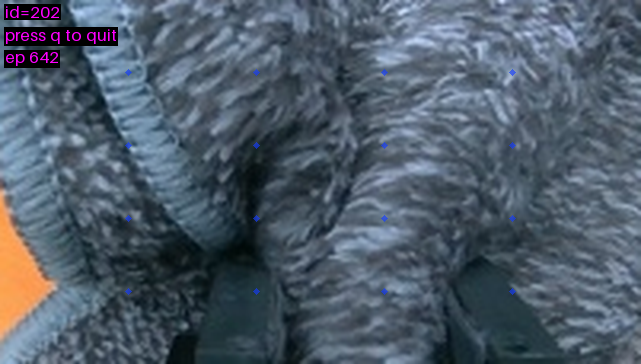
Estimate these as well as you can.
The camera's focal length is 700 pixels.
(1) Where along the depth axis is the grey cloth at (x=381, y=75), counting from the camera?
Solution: 0.094 metres
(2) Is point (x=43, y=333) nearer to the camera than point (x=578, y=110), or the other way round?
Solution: point (x=43, y=333)
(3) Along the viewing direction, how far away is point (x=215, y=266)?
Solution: 0.089 metres
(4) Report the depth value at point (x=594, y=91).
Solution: 0.110 metres
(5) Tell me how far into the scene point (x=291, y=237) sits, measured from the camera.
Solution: 0.088 metres
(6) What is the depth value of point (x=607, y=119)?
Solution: 0.112 metres
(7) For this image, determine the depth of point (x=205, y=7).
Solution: 0.081 metres
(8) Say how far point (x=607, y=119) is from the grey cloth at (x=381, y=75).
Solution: 0.041 metres
